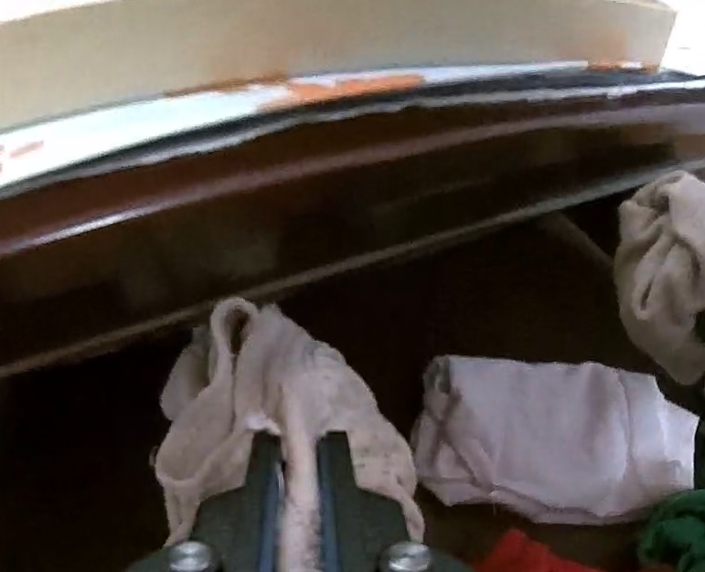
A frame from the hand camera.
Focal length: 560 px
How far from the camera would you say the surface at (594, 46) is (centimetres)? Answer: roughly 18.1 cm
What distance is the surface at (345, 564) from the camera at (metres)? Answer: roughly 0.077 m
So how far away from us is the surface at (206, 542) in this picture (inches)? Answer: roughly 3.3 in
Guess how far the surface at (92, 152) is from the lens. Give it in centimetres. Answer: roughly 10.2 cm
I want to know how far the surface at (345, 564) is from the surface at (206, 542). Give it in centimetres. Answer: roughly 2.4 cm
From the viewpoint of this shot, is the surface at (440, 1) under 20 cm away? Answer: yes
